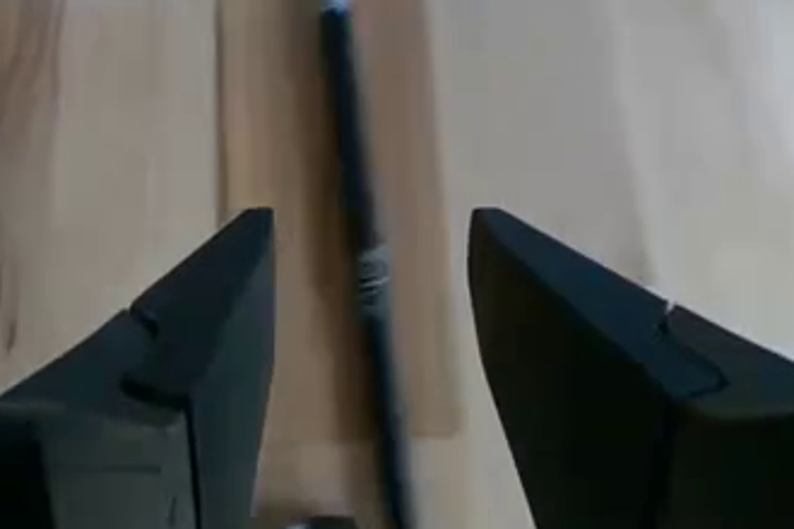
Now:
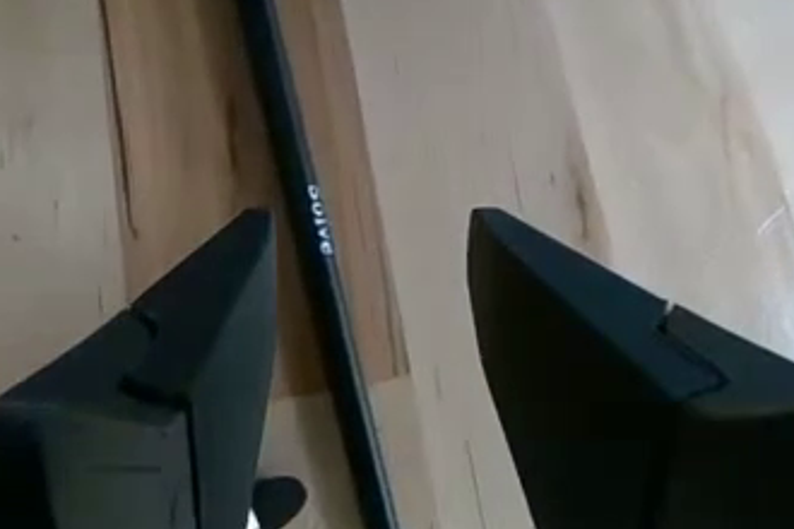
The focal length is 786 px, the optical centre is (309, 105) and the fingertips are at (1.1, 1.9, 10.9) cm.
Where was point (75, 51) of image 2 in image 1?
[190, 100]
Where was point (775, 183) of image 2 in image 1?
out of view
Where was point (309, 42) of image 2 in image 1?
[397, 123]
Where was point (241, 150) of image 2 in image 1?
[323, 211]
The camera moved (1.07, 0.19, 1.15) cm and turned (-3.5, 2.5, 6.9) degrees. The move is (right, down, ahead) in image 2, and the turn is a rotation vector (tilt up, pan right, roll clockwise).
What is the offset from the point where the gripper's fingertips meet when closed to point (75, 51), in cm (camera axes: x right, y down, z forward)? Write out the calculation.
In image 1: (190, 100)
Lens distortion: small
Without the rotation = (190, 100) rotated by (3.5, -2.5, -6.9) degrees = (152, 68)
Shift in x = 152 - 75 = 77 px
Pixels from centre = 152 - 309 = -157 px
Depth = (focal length * move right - pixels from centre * move ahead) / shift = (786 * 1.07 - (-157) * 1.15) / 77 = (841.02 - (-180.55)) / 77 = 1021.57 / 77 = 13.3 cm
Right of the camera = (x - centre x) * depth / focal length = (75 - 309) * 13.3 / 786 = -4.0 cm
Down from the camera = (y - centre y) * depth / focal length = (51 - 105) * 13.3 / 786 = -0.9 cm
From the fingertips = (right, down, depth) - fingertips = (-4.0, -0.9, 13.3) - (1.1, 1.9, 10.9) = (-5.1, -2.8, 2.4) cm
Is that point where the fingertips would close? no
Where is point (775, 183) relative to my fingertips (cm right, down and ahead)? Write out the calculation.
In image 1: out of view, so can't triangulate
Depth by eye: about 15.8 cm
Right of the camera = (x - centre x) * depth / focal length = (775 - 309) * 15.8 / 786 = 9.4 cm
Down from the camera = (y - centre y) * depth / focal length = (183 - 105) * 15.8 / 786 = 1.6 cm
From the fingertips = (right, down, depth) - fingertips = (9.4, 1.6, 15.8) - (1.1, 1.9, 10.9) = (8.3, -0.3, 4.9) cm
Is that point where the fingertips would close? no
